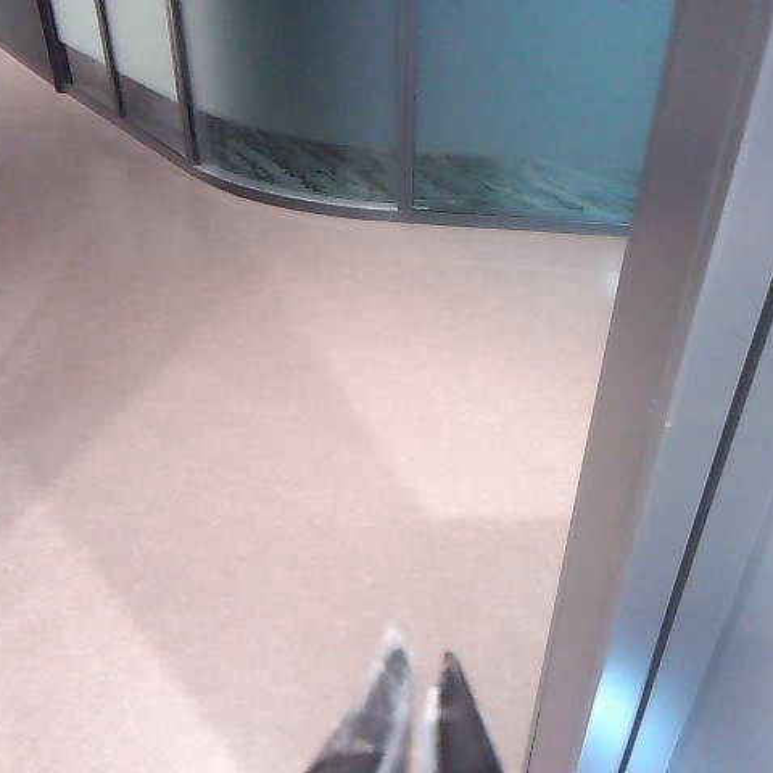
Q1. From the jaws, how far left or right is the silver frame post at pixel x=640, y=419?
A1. right: 6.3 cm

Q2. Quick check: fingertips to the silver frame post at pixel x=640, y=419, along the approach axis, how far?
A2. 17.1 cm

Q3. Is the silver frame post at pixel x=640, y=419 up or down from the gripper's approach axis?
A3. down

